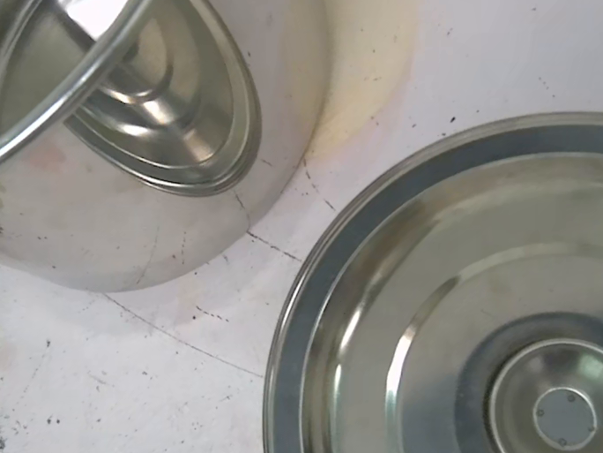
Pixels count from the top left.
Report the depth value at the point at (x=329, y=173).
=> 32.8 cm
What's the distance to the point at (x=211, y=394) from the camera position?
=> 31.2 cm
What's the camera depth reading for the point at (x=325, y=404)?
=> 28.7 cm
